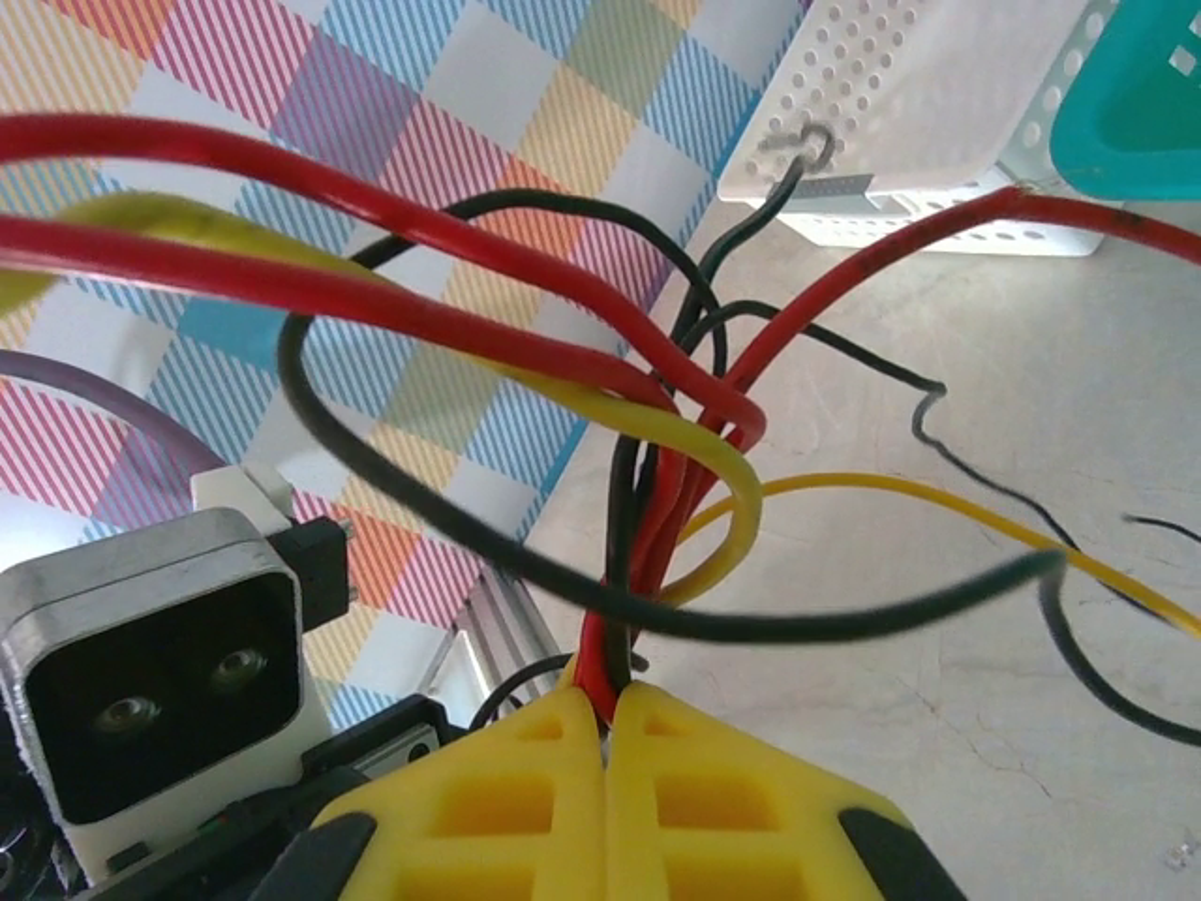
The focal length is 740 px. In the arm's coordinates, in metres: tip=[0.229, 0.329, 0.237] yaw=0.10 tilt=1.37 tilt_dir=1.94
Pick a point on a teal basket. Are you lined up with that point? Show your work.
Teal basket: at (1128, 122)
Spot straight below the gripper: right of the image
Error right in the image ≈ 0.098 m (measured parallel to the ground, though from here the point appears left of the landing spot)
Error up in the image ≈ 0.181 m
Image right, in the arm's axes = (cos(yaw), sin(yaw)) = (cos(0.10), sin(0.10)) = (0.995, 0.100)
Image up, in the arm's axes = (-sin(yaw), cos(yaw)) = (-0.100, 0.995)
Move = error right × image right + error up × image up = 0.098 × (0.995, 0.100) + 0.181 × (-0.100, 0.995) = (0.079, 0.190) m
Target = tip + move = (0.229, 0.329) + (0.079, 0.190) = (0.308, 0.519) m
Distance to move = √(0.079² + 0.190²) = 0.206 m
Lined up (within 0.02 m)? 0.206 ≥ 0.02, so no
